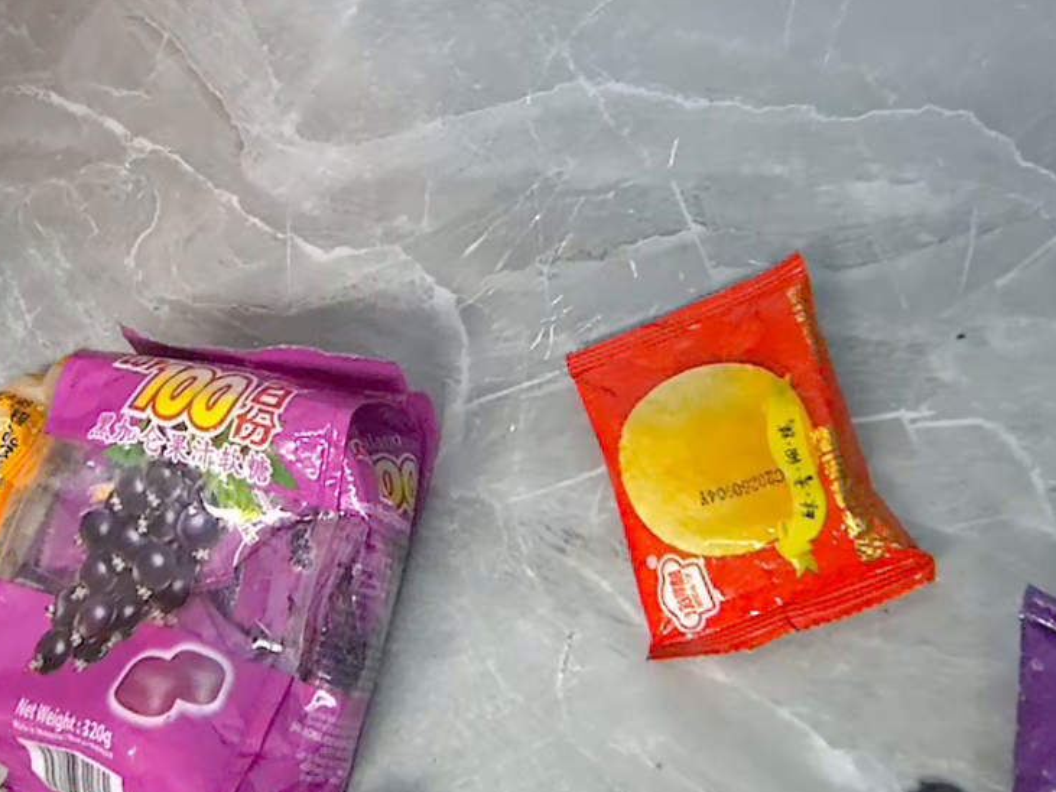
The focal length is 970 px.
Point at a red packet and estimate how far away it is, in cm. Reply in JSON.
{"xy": [770, 542], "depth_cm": 28.9}
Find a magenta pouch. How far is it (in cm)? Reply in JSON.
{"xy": [163, 656], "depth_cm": 31.1}
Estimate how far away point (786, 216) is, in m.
0.35
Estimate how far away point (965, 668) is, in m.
0.27
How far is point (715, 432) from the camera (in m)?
0.31
